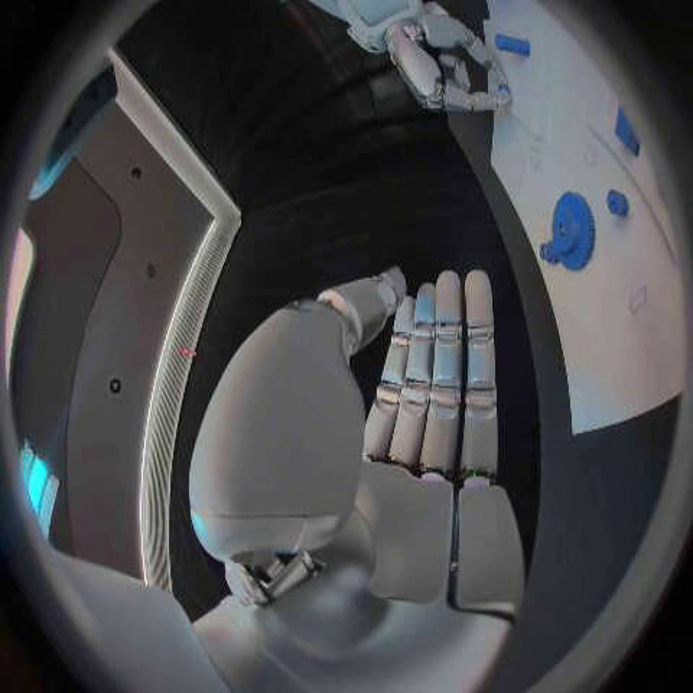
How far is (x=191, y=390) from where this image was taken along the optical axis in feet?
3.543

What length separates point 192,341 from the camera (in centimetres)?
113.9

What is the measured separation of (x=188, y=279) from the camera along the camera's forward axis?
112.6 centimetres

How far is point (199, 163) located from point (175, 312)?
111.4 centimetres

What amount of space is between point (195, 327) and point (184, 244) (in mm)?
545

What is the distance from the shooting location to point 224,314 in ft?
3.526

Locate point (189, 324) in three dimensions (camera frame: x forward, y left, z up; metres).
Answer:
(1.130, 1.144, 0.135)

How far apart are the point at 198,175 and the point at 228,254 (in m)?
0.732

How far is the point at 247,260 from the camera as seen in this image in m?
1.105

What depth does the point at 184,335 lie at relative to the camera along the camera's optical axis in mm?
1098

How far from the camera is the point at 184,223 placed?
3.623ft

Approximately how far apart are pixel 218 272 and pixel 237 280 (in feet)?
1.242

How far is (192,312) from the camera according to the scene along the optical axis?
1145 mm

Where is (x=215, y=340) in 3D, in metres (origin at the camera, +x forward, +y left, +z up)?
(1.056, 0.830, 0.038)

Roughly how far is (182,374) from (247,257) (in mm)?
804

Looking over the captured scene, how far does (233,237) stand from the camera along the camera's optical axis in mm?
1359

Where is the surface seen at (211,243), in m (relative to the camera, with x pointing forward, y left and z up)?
(1.244, 1.090, 0.662)
